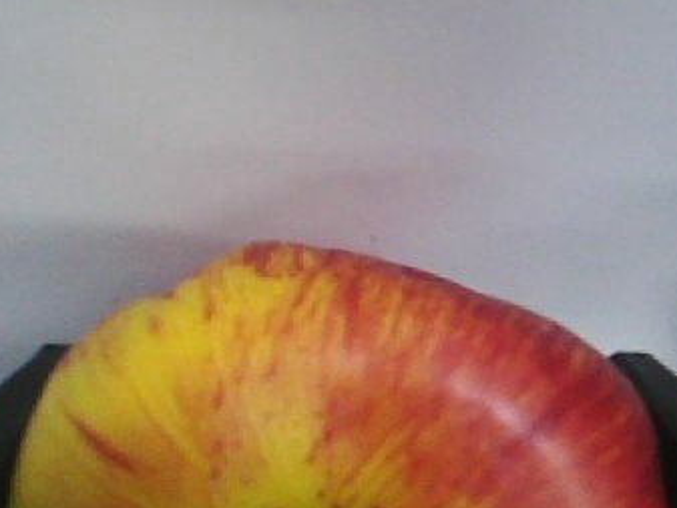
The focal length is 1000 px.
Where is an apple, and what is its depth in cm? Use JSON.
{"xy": [320, 466], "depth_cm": 8.9}
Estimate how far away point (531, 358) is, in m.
0.09
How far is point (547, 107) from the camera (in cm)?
13.6
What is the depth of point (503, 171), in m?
0.14
